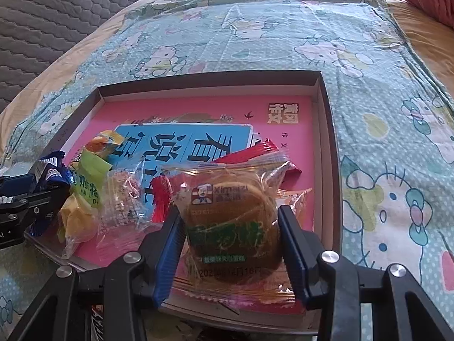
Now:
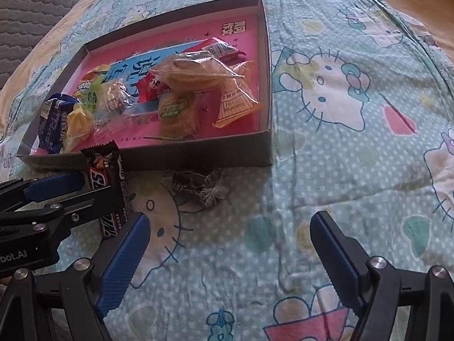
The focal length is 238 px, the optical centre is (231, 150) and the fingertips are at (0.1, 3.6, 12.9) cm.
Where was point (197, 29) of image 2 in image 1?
[235, 104]
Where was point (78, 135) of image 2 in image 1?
[79, 238]
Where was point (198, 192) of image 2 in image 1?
out of view
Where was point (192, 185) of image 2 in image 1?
out of view
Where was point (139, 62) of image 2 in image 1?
[159, 136]
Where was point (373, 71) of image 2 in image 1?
[437, 201]
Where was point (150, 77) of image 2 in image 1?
[173, 185]
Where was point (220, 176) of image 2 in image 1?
out of view
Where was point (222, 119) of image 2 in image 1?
[269, 289]
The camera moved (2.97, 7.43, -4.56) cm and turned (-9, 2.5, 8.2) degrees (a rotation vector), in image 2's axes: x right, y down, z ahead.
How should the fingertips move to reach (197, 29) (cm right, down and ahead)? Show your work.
Match in image 1: (235, 104)
Lens distortion: too large to triangulate
Depth by eye: about 28.6 cm
Right of the camera: about -4.6 cm
Down from the camera: about -16.2 cm
From the fingertips = (right, down, depth) - fingertips = (-4.6, -16.2, 28.6) - (0.1, 3.6, 12.9) = (-4.7, -19.8, 15.7) cm
Between the fingers? no
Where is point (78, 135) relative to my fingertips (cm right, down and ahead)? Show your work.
Match in image 1: (79, 238)
Lens distortion: too large to triangulate
Depth by eye: about 20.2 cm
Right of the camera: about -15.4 cm
Down from the camera: about -1.6 cm
From the fingertips = (right, down, depth) - fingertips = (-15.4, -1.6, 20.2) - (0.1, 3.6, 12.9) = (-15.5, -5.2, 7.3) cm
Between the fingers? no
